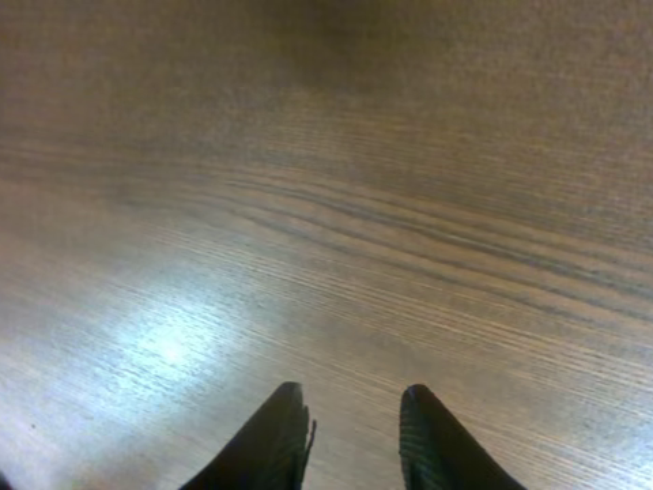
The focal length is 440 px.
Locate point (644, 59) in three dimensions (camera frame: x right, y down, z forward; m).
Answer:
(0.132, -0.077, 0.174)

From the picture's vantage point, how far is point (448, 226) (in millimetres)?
219

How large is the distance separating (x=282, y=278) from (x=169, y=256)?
0.091 m

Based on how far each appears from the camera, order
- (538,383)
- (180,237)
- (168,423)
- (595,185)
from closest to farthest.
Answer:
(595,185), (538,383), (180,237), (168,423)

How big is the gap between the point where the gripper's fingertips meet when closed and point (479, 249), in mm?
141

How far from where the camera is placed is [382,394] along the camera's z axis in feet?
0.806

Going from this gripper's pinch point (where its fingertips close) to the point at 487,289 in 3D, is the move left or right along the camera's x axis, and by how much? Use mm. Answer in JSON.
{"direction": "right", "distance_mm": 74}

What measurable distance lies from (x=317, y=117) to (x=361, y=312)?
0.111 metres

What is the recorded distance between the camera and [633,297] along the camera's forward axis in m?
0.185

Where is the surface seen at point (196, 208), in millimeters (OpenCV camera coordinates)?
(-84, -23, 291)

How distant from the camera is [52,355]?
38.0 centimetres

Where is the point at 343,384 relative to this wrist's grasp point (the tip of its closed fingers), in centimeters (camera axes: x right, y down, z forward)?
(0.5, 4.7, 16.2)

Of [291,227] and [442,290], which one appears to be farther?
[291,227]

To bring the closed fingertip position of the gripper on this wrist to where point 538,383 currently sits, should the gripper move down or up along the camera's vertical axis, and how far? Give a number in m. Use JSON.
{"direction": "down", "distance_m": 0.032}

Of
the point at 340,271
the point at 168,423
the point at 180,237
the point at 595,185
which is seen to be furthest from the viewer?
the point at 168,423

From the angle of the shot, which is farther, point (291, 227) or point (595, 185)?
point (291, 227)

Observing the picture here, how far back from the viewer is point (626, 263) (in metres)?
0.185

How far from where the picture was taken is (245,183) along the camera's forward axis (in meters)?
0.271

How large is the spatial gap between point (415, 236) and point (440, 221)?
0.049 feet

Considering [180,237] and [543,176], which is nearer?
[543,176]

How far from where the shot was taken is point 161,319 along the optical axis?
0.317 metres

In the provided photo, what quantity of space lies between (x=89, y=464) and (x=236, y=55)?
1.138 feet

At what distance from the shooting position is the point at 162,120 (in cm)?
29.6

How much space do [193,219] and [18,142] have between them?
19.0 cm

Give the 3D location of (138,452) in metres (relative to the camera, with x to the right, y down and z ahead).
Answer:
(-0.144, 0.160, 0.346)

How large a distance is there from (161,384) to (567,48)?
12.75 inches

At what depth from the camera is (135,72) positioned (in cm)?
30.2
